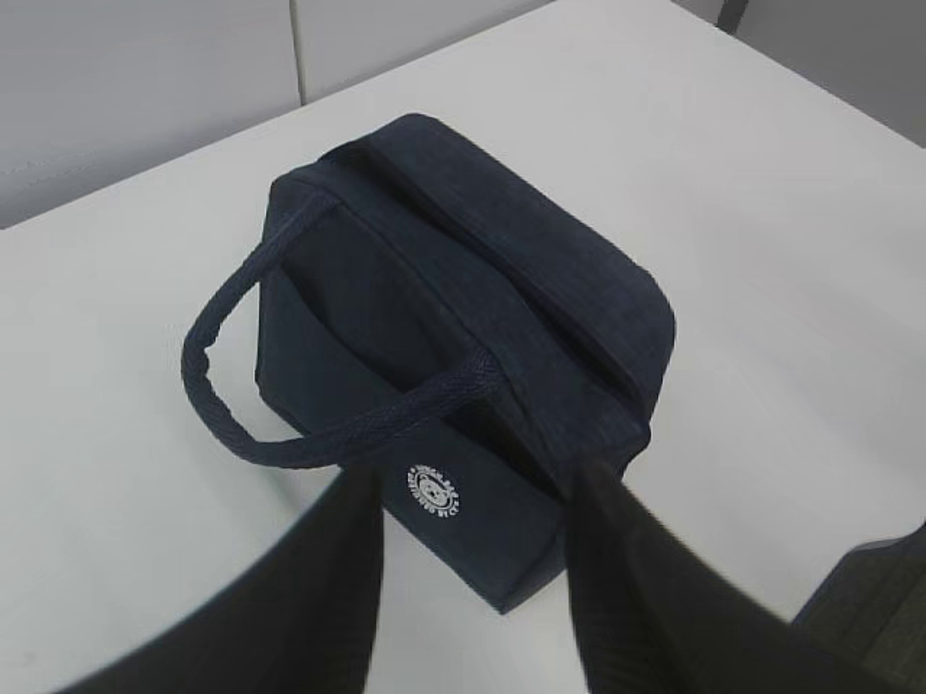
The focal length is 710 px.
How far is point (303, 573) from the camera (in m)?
0.084
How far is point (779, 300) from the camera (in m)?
0.573
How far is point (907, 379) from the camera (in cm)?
53.5
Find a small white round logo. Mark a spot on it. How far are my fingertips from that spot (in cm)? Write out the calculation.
Where the fingertips would meet: pixel (479, 533), depth ≈ 12.0 cm
Small white round logo: pixel (436, 487), depth ≈ 37.6 cm
Forward = object depth - fingertip depth = 37.6 - 12.0 = 25.6 cm
Right of the fingertips ≈ -1.7 cm
Down from the fingertips ≈ 5.2 cm
Straight-line distance = √(forward² + right² + down²) = √(25.6² + (-1.7)² + 5.2²) = 26.2 cm
